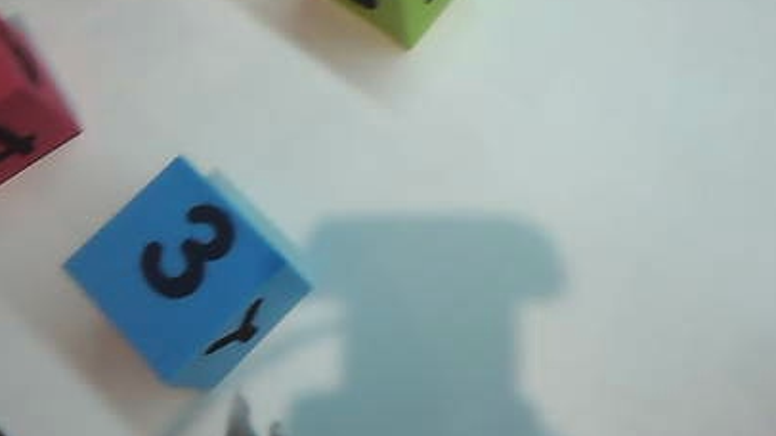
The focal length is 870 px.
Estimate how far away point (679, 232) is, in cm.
30.0
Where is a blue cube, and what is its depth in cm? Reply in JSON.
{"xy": [192, 276], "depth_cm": 26.3}
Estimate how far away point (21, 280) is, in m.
0.320
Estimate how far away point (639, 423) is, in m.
0.283
